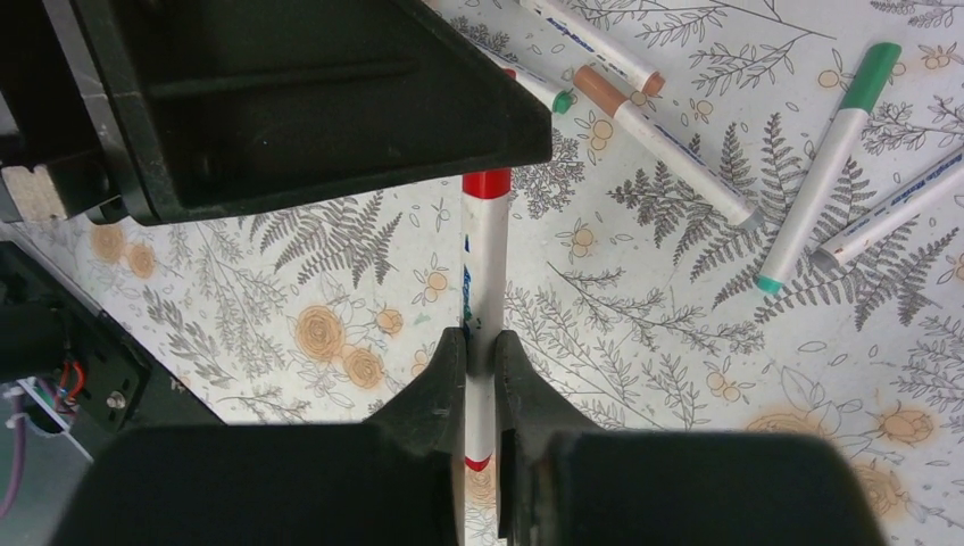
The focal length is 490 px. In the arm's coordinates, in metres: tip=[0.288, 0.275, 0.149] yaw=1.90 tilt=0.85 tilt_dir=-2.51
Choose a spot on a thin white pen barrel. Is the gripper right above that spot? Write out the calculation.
Thin white pen barrel: at (848, 124)
Going straight down, the gripper lands at: (484, 339)
Gap right in the image ≈ 0.133 m
Gap up in the image ≈ 0.083 m
Image right, in the arm's axes = (cos(yaw), sin(yaw)) = (cos(1.90), sin(1.90)) = (-0.323, 0.946)
Image up, in the arm's axes = (-sin(yaw), cos(yaw)) = (-0.946, -0.323)
Move = gap right × image right + gap up × image up = 0.133 × (-0.323, 0.946) + 0.083 × (-0.946, -0.323) = (-0.121, 0.099) m
Goal = tip + move = (0.288, 0.275) + (-0.121, 0.099) = (0.167, 0.374) m
Length of the move = √((-0.121)² + 0.099²) = 0.156 m
Lined up (within 0.02 m)? 0.156 ≥ 0.02, so no
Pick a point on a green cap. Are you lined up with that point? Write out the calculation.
Green cap: at (881, 56)
Going straight down, the gripper lands at: (484, 339)
Gap right in the image ≈ 0.144 m
Gap up in the image ≈ 0.113 m
Image right, in the arm's axes = (cos(yaw), sin(yaw)) = (cos(1.90), sin(1.90)) = (-0.323, 0.946)
Image up, in the arm's axes = (-sin(yaw), cos(yaw)) = (-0.946, -0.323)
Move = gap right × image right + gap up × image up = 0.144 × (-0.323, 0.946) + 0.113 × (-0.946, -0.323) = (-0.153, 0.100) m
Goal = tip + move = (0.288, 0.275) + (-0.153, 0.100) = (0.135, 0.375) m
Length of the move = √((-0.153)² + 0.100²) = 0.183 m
Lined up (within 0.02 m)? 0.183 ≥ 0.02, so no
